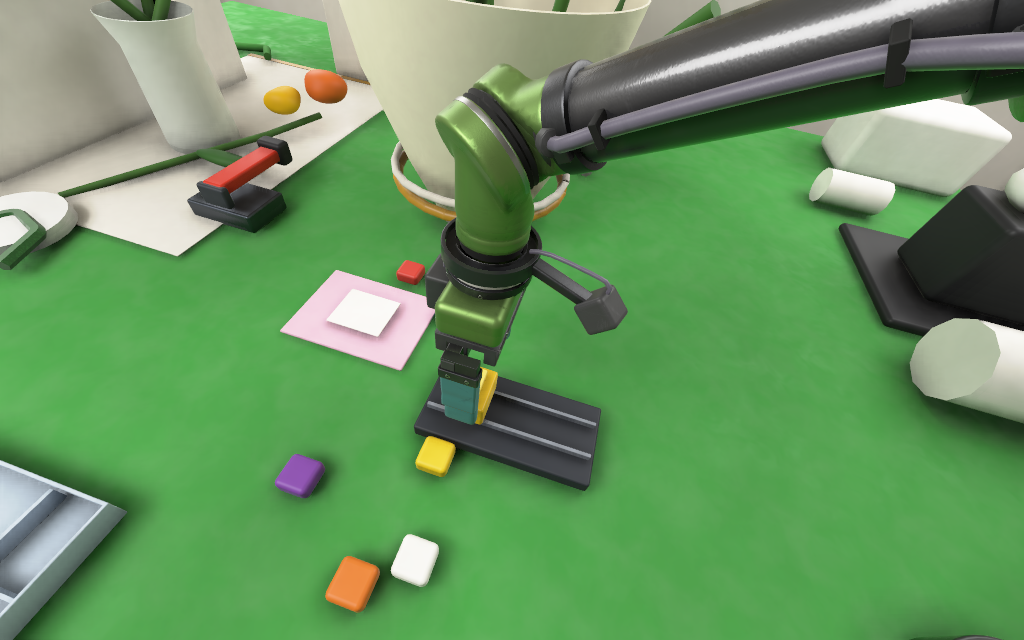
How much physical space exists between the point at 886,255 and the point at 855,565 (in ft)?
1.96

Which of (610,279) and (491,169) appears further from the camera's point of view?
(610,279)

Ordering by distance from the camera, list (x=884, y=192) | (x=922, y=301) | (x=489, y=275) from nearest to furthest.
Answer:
(x=489, y=275) → (x=922, y=301) → (x=884, y=192)

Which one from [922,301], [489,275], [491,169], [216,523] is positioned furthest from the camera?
[922,301]

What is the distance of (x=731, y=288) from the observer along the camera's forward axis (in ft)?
2.06

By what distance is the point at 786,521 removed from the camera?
0.40m

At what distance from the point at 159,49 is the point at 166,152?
0.17 metres

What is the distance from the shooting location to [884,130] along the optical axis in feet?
2.86

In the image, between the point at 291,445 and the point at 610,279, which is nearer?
the point at 291,445

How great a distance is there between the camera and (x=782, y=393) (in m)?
0.50

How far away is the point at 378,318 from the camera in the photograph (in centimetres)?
49.5

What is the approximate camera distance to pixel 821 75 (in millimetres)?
109

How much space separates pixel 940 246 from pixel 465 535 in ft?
2.76

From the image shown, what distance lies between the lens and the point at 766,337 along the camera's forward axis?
0.57 m

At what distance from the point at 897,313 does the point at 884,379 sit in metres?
0.14

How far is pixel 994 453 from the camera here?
1.575 feet

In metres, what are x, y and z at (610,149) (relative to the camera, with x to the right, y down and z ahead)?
(0.042, -0.073, 0.168)

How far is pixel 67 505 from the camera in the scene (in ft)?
1.10

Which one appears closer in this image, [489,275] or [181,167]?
[489,275]

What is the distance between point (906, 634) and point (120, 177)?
44.04 inches

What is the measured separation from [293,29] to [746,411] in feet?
5.12

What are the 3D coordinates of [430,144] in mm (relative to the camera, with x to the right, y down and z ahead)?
(-100, -216, 482)

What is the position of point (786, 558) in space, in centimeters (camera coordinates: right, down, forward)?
(26.3, 22.8, 37.5)
